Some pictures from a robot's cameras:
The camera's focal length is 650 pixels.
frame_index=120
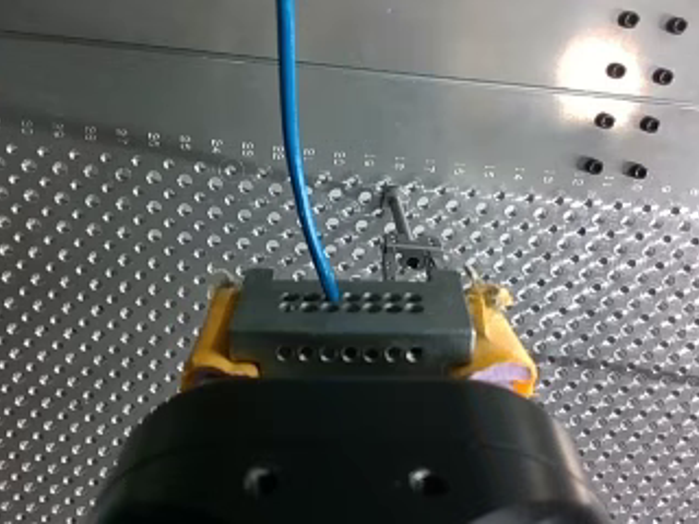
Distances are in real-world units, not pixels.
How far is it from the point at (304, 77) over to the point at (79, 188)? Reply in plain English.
Roughly 0.17 m in a straight line.

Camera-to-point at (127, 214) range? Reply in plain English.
Maybe 0.44 m.

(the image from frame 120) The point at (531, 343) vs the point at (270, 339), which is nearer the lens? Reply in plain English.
I'd say the point at (270, 339).

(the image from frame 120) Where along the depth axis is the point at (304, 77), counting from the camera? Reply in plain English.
I'd say 0.41 m.

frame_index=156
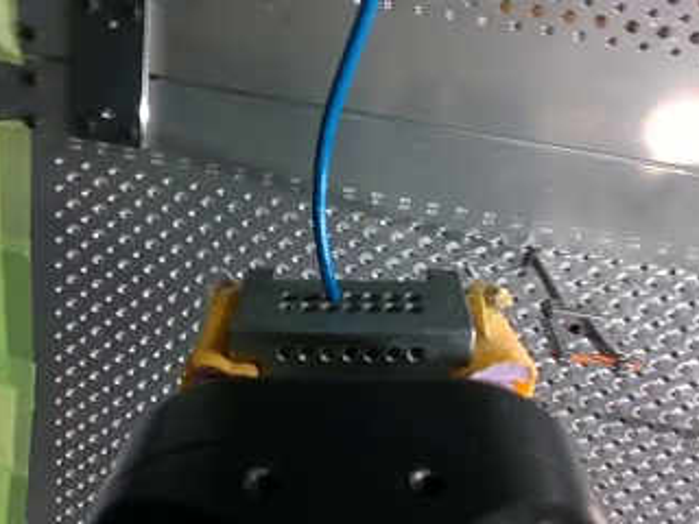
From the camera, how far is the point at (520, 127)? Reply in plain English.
Maybe 0.44 m.

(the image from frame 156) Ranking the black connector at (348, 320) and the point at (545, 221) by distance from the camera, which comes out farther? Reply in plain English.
The point at (545, 221), by depth.

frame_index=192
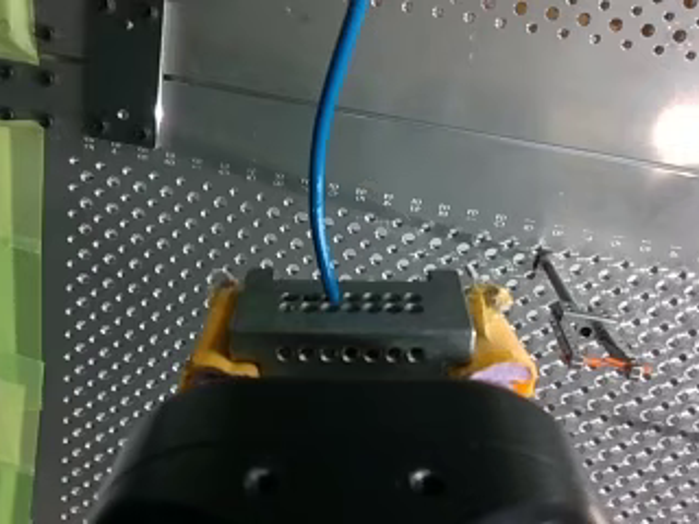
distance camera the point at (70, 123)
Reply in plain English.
0.47 m.

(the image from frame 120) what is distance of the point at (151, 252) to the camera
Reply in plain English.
Depth: 0.45 m.

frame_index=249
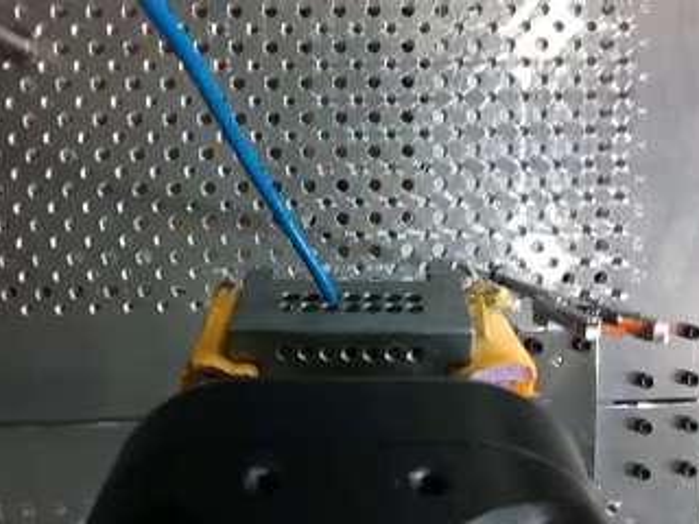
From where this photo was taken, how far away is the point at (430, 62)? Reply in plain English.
The depth is 0.39 m.

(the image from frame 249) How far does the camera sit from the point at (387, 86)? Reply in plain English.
0.39 m or so.

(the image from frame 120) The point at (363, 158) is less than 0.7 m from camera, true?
yes

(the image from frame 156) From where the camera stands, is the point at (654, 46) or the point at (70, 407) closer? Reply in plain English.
The point at (654, 46) is nearer.

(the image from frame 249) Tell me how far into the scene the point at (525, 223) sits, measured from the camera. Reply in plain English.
Its depth is about 0.41 m.

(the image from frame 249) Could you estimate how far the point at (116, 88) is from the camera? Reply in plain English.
Its depth is about 0.38 m.

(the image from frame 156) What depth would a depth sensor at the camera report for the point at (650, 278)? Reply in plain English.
Somewhere near 0.46 m.

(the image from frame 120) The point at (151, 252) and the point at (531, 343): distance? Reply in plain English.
Estimated: 0.28 m.

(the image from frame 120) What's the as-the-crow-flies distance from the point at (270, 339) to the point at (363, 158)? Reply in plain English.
Looks like 0.32 m.

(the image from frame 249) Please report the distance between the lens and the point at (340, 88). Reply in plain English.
Roughly 0.39 m from the viewpoint.

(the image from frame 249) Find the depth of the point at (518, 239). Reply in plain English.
About 0.41 m.

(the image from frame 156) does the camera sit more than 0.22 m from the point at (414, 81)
yes

